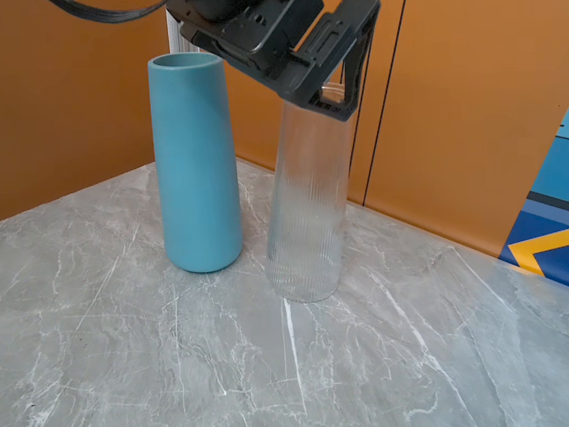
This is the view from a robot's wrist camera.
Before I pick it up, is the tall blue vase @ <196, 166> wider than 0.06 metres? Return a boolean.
True
